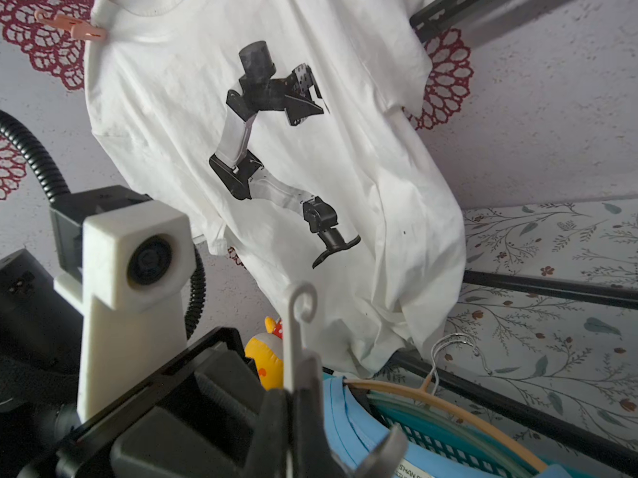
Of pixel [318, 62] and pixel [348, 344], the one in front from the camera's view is pixel [318, 62].
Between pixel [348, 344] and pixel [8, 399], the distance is forty-four centimetres.
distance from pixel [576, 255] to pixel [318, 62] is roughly forty-two centimetres
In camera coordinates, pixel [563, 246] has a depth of fifty centimetres.
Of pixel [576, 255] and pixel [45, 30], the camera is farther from pixel [45, 30].
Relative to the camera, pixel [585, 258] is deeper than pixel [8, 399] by thirty-three centimetres.
